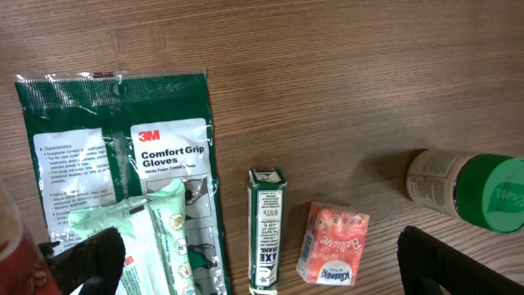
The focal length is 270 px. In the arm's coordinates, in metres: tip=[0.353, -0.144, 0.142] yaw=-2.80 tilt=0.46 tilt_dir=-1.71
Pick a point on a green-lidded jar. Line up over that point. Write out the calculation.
Green-lidded jar: pixel (467, 184)
Where the gripper would land: (223, 175)
Offset right in the image ≈ 0.201 m
Offset up in the image ≈ -0.001 m
Image right, in the arm's axes = (cos(yaw), sin(yaw)) = (cos(-2.80), sin(-2.80)) = (-0.942, -0.335)
Image up, in the arm's axes = (-sin(yaw), cos(yaw)) = (0.335, -0.942)
Move = offset right * image right + offset up * image up = 0.201 * (-0.942, -0.335) + (-0.001) * (0.335, -0.942) = (-0.190, -0.066) m
New position = tip + move = (0.353, -0.144) + (-0.190, -0.066) = (0.163, -0.210) m
Length of the move = sqrt((-0.190)^2 + (-0.066)^2) = 0.201 m
Already lined up (within 0.02 m)? 0.201 >= 0.02, so no
